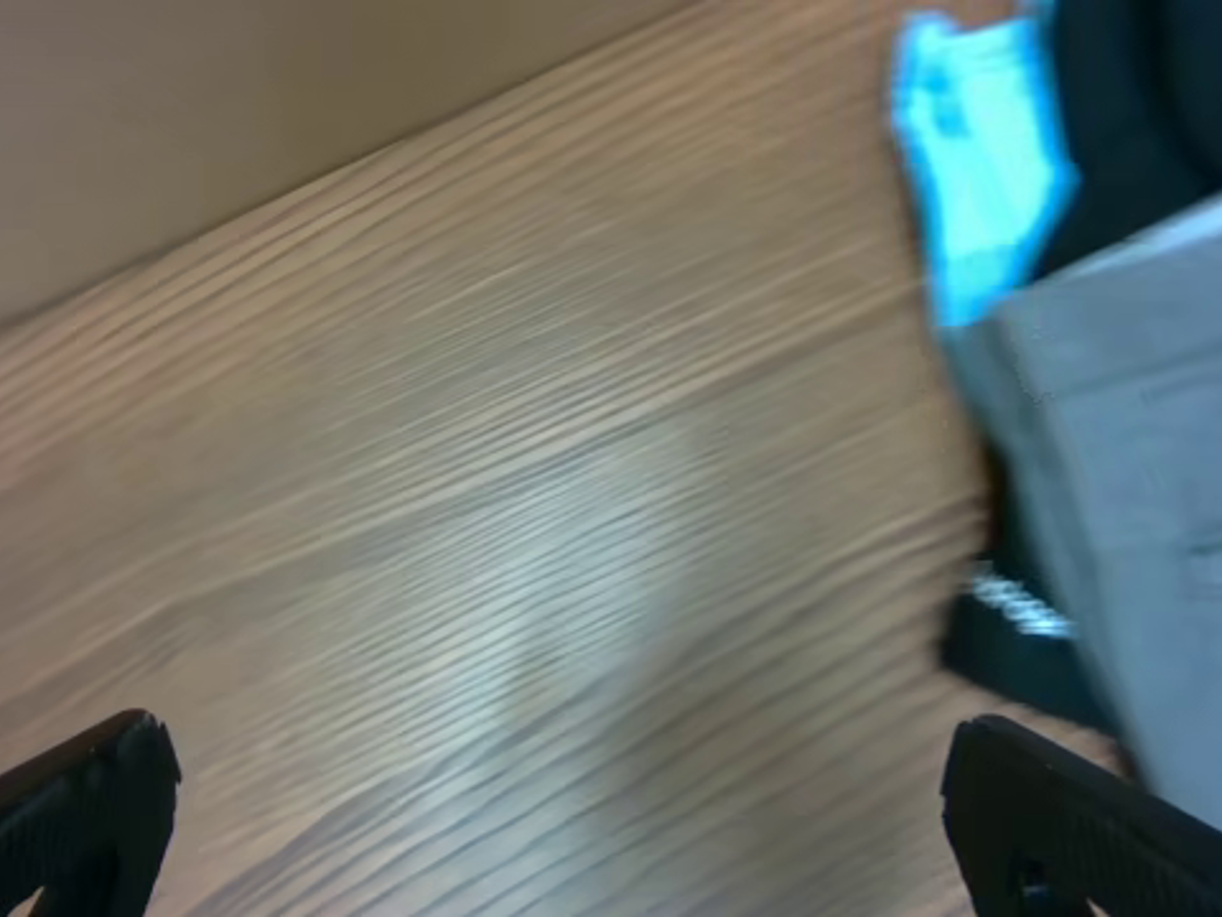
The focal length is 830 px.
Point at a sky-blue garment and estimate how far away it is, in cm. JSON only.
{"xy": [983, 154], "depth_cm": 33.2}
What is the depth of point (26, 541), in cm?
35.1
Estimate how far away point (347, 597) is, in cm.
33.5
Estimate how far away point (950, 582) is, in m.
0.317
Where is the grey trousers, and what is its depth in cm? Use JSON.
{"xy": [1202, 436], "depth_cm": 27.3}
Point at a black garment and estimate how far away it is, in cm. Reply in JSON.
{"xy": [1177, 75], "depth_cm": 32.3}
